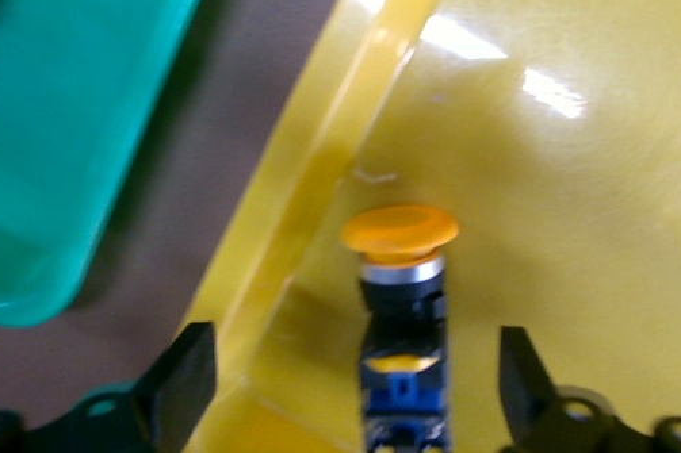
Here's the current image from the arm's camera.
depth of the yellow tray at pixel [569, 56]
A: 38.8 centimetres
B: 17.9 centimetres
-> B
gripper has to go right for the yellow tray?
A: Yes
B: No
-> A
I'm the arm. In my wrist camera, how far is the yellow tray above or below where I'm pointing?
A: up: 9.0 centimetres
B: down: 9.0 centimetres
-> A
